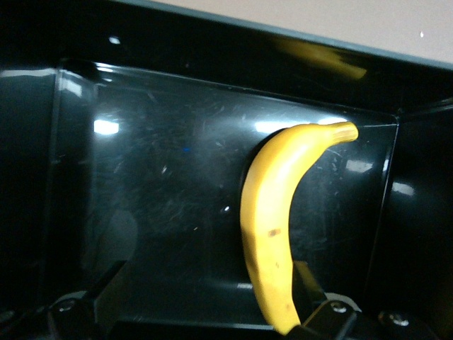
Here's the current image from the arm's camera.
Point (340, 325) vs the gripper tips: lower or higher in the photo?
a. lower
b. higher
a. lower
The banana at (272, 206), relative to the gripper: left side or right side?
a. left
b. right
b. right
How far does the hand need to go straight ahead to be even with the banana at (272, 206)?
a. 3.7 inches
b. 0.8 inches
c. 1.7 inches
c. 1.7 inches
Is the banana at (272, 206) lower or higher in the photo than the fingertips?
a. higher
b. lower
a. higher
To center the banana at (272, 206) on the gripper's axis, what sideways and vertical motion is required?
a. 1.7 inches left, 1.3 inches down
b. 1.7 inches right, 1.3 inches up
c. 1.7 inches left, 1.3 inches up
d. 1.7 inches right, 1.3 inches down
b. 1.7 inches right, 1.3 inches up
